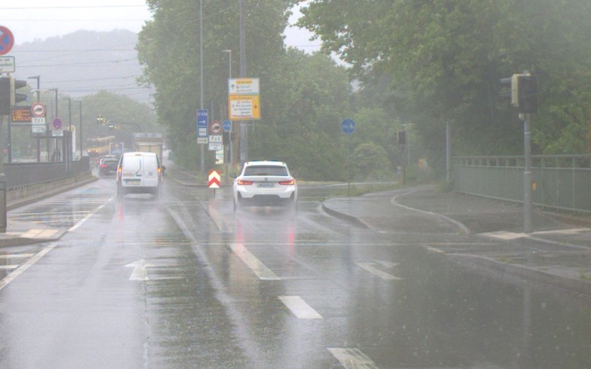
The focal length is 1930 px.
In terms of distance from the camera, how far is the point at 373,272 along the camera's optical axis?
74.9 metres

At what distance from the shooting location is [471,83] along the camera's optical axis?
65623 mm

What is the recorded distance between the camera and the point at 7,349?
3787 centimetres

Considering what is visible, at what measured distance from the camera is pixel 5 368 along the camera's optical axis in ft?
124

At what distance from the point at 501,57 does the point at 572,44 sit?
240cm

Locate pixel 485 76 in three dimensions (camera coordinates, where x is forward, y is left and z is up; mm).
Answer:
(62988, -6172, 3474)

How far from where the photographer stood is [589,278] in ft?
75.6

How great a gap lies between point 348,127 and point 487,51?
1174 cm

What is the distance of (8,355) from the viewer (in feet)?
124

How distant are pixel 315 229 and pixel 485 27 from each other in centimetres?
1307

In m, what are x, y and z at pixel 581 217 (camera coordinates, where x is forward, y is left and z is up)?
(41.98, -6.16, -0.70)

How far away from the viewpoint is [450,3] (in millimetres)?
68624

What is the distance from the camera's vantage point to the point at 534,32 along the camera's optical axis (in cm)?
6218

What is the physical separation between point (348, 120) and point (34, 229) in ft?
120

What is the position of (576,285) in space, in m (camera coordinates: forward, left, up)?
(22.90, -3.30, -1.18)

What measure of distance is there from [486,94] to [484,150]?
401 centimetres

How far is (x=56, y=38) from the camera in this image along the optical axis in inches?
1485
